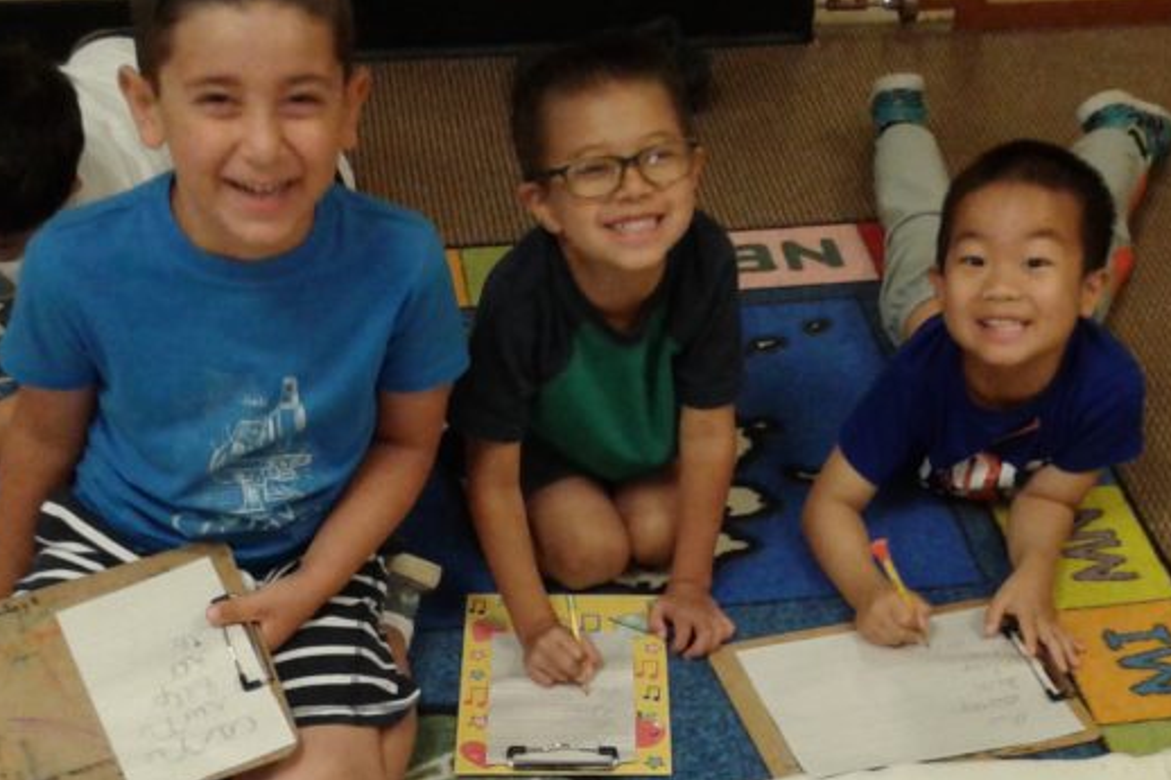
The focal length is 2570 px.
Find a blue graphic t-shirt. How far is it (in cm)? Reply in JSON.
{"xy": [231, 360], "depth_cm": 184.7}
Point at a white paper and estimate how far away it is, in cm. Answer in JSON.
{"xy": [905, 695], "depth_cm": 205.6}
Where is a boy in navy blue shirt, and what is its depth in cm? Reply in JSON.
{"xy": [995, 396], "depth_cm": 218.5}
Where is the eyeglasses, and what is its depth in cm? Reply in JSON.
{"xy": [620, 168], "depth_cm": 186.6}
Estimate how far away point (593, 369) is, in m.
2.04
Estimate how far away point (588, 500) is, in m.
2.14
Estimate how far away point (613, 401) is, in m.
2.07
